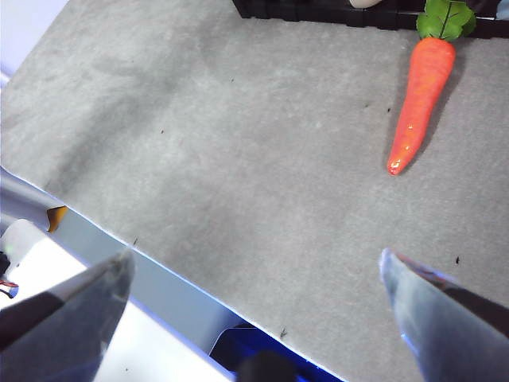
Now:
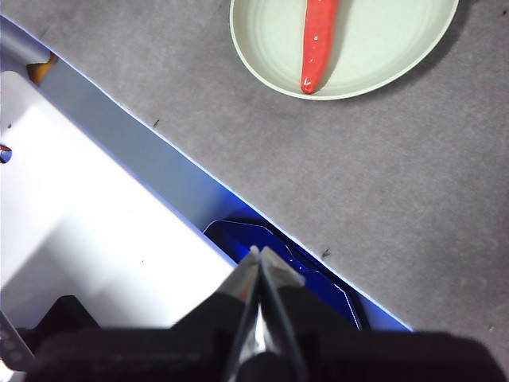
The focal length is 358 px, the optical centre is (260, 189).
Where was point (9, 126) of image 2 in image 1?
[18, 265]
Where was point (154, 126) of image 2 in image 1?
[134, 244]
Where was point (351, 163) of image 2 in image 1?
[293, 247]
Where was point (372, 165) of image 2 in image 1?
[310, 245]
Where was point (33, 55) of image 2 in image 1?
[52, 201]
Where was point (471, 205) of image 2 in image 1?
hidden
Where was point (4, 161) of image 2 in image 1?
[12, 296]
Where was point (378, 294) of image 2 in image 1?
[333, 365]
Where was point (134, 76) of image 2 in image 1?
[117, 206]
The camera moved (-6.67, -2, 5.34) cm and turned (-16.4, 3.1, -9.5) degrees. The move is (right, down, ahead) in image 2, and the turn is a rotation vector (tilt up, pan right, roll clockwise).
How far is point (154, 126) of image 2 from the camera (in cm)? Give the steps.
Same point in image 1: (134, 244)
Lens distortion: small
With the camera's turn undone = (134, 244) rotated by (16.4, -3.1, 9.5) degrees = (112, 117)
Shift in x = 112 − 154 = -42 px
Pixels from centre = 112 − 260 = -148 px
Depth = (focal length × move right − pixels from centre × move ahead) / shift = (358 × (-6.67) − (-148) × 5.34) / (-42) = (-2387.86 − (-790.32)) / (-42) = -1597.54 / (-42) = 38.0 cm
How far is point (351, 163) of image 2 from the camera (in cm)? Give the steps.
Same point in image 1: (293, 247)
Lens distortion: small
With the camera's turn undone = (293, 247) rotated by (16.4, -3.1, 9.5) degrees = (272, 147)
Shift in x = 272 − 351 = -79 px
Pixels from centre = 272 − 260 = 12 px
Depth = (focal length × move right − pixels from centre × move ahead) / shift = (358 × (-6.67) − 12 × 5.34) / (-79) = (-2387.86 − 64.08) / (-79) = -2451.94 / (-79) = 31.0 cm
